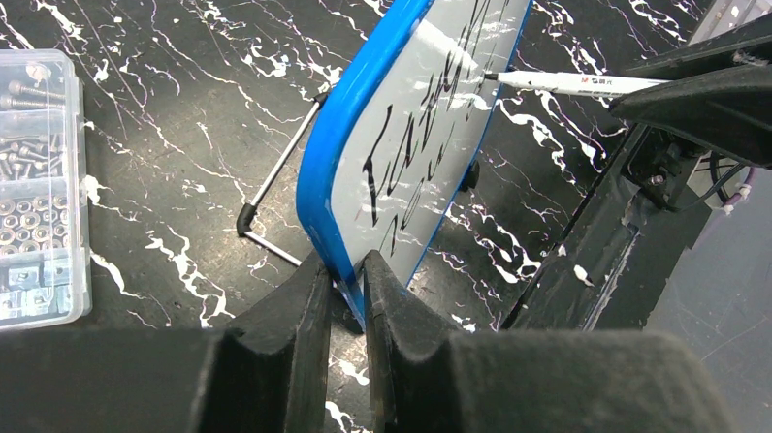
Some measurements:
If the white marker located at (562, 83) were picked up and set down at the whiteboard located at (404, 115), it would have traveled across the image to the left.
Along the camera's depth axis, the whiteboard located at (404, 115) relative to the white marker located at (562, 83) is closer.
